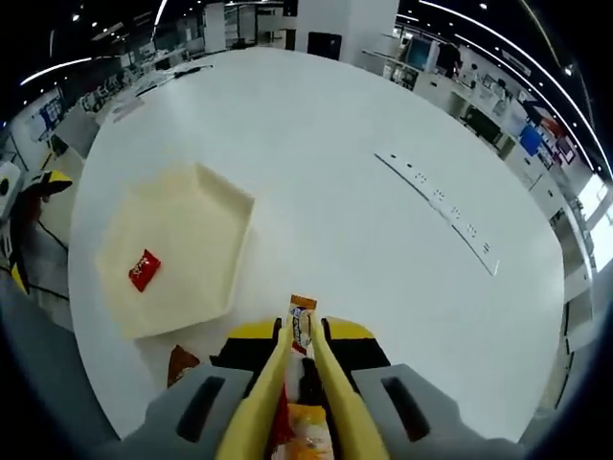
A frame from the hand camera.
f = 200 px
Prompt: Depth to the spot at (238, 83), please. Answer in inches. Round it. Use a full sentence.
Response: From the lens, the spot at (238, 83) is about 20 inches away.

Prompt: Depth reading at the spot at (374, 206), in inches? Round it. Use a full sentence.
Response: In this image, the depth of the spot at (374, 206) is roughly 10 inches.

Prompt: Estimate depth: the spot at (433, 330). Answer in inches. Round it. Use a full sentence.
Response: The spot at (433, 330) has a depth from the camera of 7 inches.

Prompt: I want to know how far the spot at (426, 331) is from the spot at (382, 207). Answer in inches. Round it. Use a full sentence.
Response: The actual distance between the spot at (426, 331) and the spot at (382, 207) is close to 7 inches.

Prompt: Depth to the spot at (276, 227), please. Answer in inches. Round it. Use a full sentence.
Response: The distance between the lens and the spot at (276, 227) is 9 inches.

Prompt: Estimate the distance from the camera to the spot at (426, 331). Answer in inches. Round it. Use a full sentence.
Response: The spot at (426, 331) has a depth from the camera of 7 inches.

